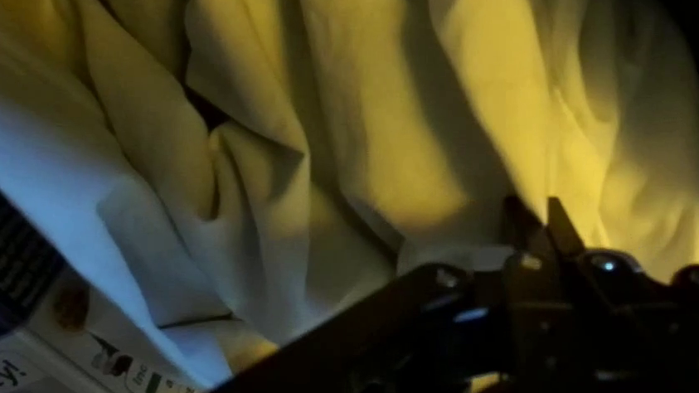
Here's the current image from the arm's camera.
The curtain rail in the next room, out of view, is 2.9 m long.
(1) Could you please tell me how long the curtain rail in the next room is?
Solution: The curtain rail in the next room is 2.9 m long.
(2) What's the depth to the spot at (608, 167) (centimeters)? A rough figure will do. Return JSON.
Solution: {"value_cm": 16}
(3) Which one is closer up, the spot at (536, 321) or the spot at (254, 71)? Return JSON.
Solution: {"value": "spot at (536, 321)"}
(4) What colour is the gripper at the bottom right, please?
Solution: The gripper is black.
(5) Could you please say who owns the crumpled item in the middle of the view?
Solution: I'm sorry, but the photo can't show who owns it.
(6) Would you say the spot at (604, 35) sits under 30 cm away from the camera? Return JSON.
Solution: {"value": true}
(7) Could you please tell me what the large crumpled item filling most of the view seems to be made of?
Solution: It seems to be made of soft woven fabric.
